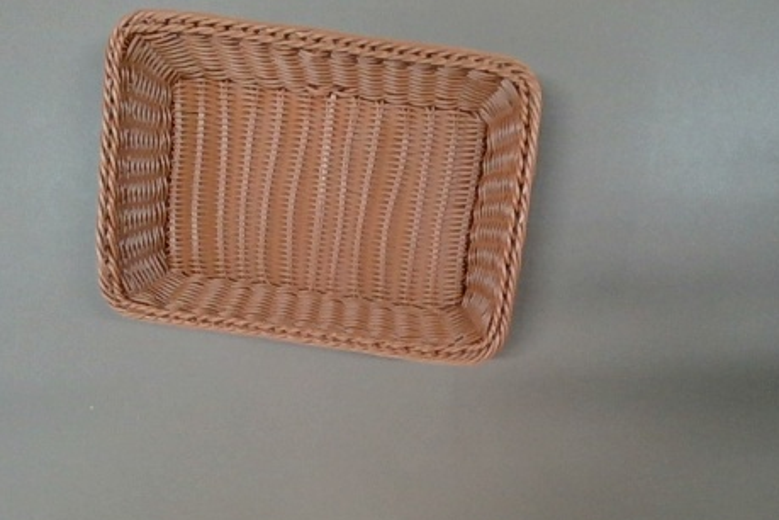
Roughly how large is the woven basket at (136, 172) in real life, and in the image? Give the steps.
Real size ≈ 34.4 cm
Opposite edges: (101, 158), (527, 217)
Size in pixels = √((527 - 101)² + (217 - 158)²) = 430 px
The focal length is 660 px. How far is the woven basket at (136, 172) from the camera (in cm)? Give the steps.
Distance from the camera = focal length × real size / size in pixels = 660 × 34.4 / 430 = 52.8 cm
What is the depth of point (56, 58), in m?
0.574
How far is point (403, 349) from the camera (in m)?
0.552
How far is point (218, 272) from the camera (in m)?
0.600
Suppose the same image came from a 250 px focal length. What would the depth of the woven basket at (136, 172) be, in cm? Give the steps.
Distance from the camera = focal length × real size / size in pixels = 250 × 34.4 / 430 = 20.0 cm
